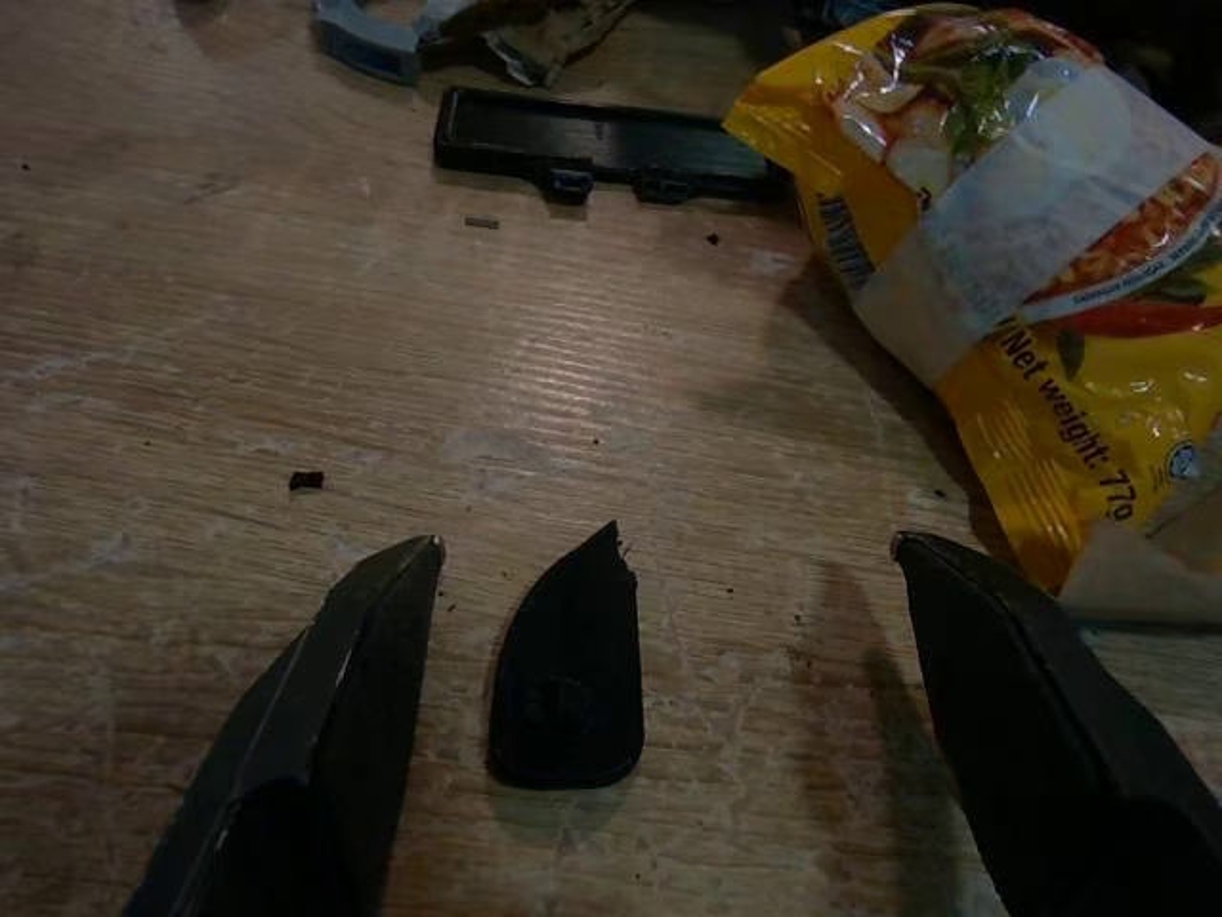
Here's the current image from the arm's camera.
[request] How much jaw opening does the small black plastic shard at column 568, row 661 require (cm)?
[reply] Something like 1.9 cm.
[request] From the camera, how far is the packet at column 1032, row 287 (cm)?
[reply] Approximately 12.7 cm.
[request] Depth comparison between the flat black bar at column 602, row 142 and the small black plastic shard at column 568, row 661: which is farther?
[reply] The flat black bar is more distant.
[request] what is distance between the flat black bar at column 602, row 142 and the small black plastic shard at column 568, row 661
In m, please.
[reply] The distance is about 0.132 m.
